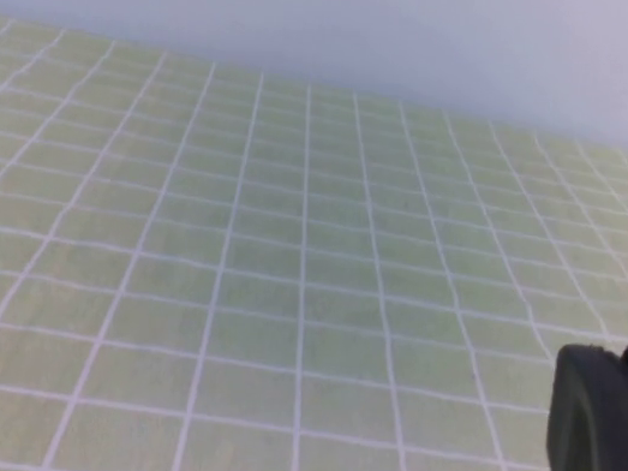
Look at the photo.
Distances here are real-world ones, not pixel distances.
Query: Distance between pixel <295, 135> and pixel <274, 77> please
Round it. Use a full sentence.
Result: The distance separating pixel <295, 135> and pixel <274, 77> is roughly 0.15 m.
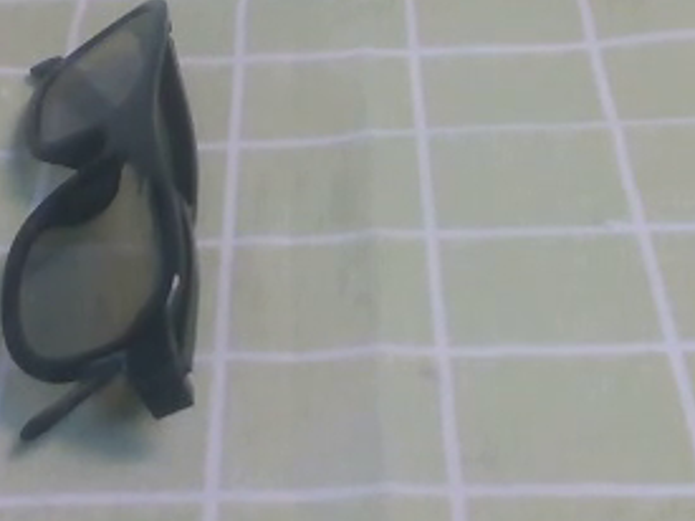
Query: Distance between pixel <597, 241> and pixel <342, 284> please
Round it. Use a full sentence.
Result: The distance separating pixel <597, 241> and pixel <342, 284> is roughly 0.06 m.
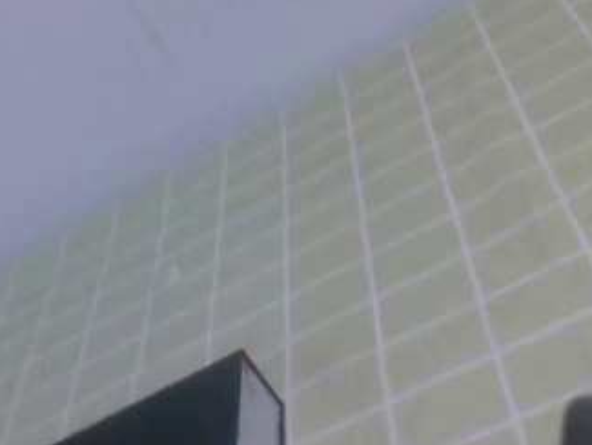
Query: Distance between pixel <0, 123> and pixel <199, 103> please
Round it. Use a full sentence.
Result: The distance separating pixel <0, 123> and pixel <199, 103> is roughly 0.15 m.
